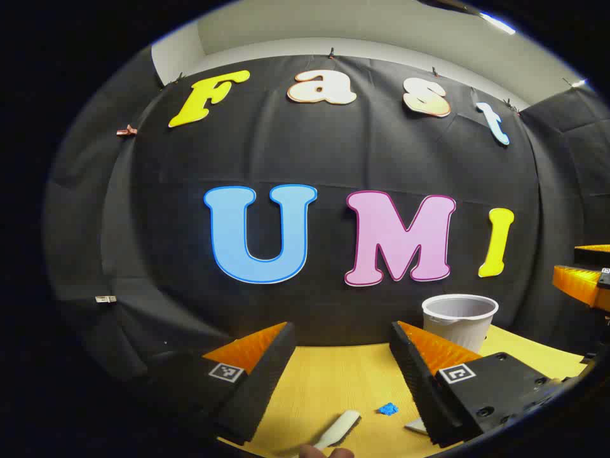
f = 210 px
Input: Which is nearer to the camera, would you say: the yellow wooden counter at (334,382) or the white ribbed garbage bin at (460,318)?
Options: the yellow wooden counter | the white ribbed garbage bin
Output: the white ribbed garbage bin
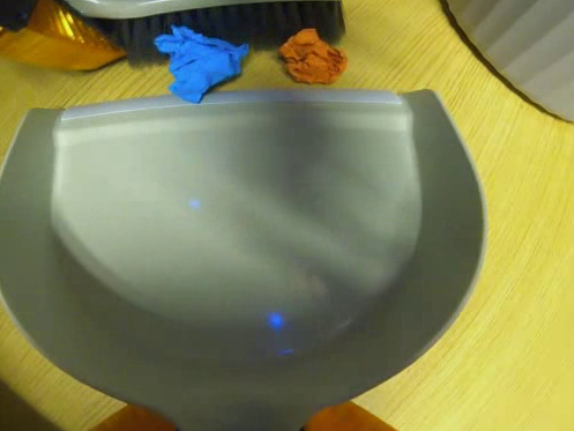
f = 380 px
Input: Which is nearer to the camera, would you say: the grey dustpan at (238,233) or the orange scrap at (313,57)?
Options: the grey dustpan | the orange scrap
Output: the grey dustpan
